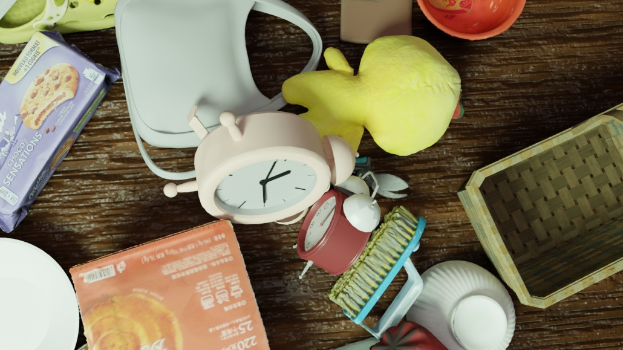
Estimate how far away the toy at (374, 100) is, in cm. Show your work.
Edge pixels: (282, 92), (461, 92)
True span across the line of sight ~ 19.4 cm
Apparent span = 461 - 282 = 179 px
Focal length ~ 560 px
Depth = focal length * true span / apparent span = 560 * 19.4 / 179 = 60.7 cm
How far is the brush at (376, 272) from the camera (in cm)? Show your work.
Edge pixels: (425, 220), (350, 319)
True span across the line of sight ~ 13.5 cm
Apparent span = sqrt((425 - 350)**2 + (319 - 220)**2) = 124 px
Depth = focal length * true span / apparent span = 560 * 13.5 / 124 = 61.0 cm
